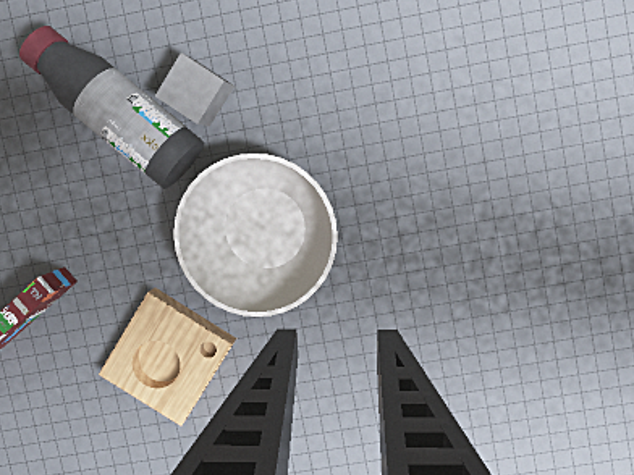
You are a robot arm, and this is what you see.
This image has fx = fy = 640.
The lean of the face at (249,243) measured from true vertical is 89°.
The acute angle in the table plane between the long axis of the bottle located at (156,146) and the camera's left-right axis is 39°.
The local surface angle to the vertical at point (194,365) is 90°.
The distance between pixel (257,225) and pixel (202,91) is 100 mm.
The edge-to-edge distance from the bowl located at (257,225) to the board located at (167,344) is 34 mm.
